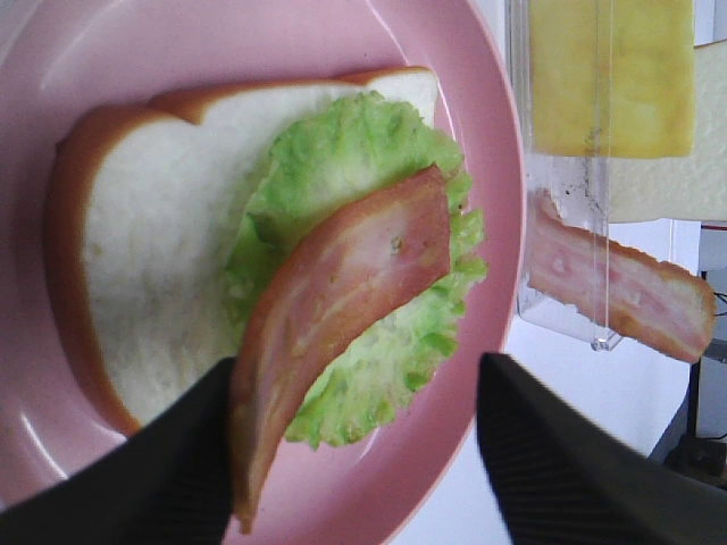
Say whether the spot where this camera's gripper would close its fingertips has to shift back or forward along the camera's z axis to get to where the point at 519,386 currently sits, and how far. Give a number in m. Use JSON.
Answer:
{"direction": "back", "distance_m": 0.021}

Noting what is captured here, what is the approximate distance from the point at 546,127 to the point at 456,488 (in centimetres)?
19.1

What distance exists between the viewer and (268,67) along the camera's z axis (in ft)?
0.557

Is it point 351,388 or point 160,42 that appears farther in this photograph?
point 351,388

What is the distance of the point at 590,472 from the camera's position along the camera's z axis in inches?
2.92

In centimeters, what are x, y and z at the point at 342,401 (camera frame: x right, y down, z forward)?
(-0.6, 5.0, 18.2)

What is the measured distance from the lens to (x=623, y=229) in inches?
15.41

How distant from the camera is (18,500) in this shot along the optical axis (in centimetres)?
12.2

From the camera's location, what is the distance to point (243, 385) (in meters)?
0.108

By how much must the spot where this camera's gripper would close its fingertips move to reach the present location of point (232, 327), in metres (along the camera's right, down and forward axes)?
(-0.033, -0.011, 0.025)

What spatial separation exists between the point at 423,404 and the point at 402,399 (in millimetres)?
32

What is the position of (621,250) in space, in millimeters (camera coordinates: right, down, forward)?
(122, 1, 265)

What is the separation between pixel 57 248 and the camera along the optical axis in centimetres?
12.5

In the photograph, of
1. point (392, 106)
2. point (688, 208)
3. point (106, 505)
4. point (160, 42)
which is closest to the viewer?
point (106, 505)

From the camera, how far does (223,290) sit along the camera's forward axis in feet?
0.467

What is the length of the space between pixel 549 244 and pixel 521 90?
80 mm

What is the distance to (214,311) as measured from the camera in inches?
5.59

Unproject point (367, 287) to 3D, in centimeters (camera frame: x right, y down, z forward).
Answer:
(0.2, 1.2, 17.0)

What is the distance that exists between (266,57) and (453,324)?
0.396 ft

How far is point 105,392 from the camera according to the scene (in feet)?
0.421

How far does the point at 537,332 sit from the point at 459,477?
0.104 m

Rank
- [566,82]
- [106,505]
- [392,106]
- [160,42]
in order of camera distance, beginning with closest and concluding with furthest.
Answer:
[106,505] < [160,42] < [392,106] < [566,82]

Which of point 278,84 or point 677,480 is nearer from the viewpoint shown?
point 677,480

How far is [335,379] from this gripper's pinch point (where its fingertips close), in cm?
5.8

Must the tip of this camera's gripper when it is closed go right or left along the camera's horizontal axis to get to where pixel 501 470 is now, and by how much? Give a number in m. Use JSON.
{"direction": "right", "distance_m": 0.026}

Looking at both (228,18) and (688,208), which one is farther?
(688,208)

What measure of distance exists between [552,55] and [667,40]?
0.051 meters
